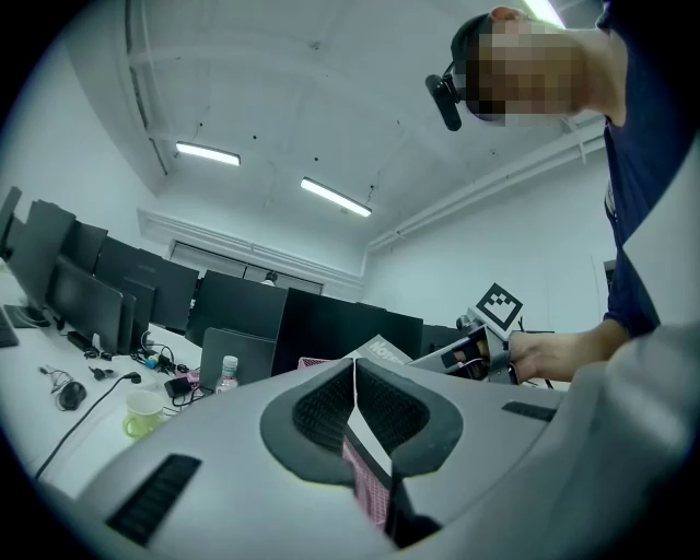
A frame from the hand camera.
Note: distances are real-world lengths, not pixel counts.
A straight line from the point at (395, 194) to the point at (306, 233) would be 6.6 feet long.
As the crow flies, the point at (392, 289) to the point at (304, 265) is 5.9 feet.
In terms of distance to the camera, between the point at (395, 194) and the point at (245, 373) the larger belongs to the point at (395, 194).
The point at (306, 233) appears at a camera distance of 11.6 feet.
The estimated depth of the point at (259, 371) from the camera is 1.6 feet.
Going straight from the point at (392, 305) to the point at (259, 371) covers 9.1 feet.
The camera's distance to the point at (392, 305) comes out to 9.9 feet.
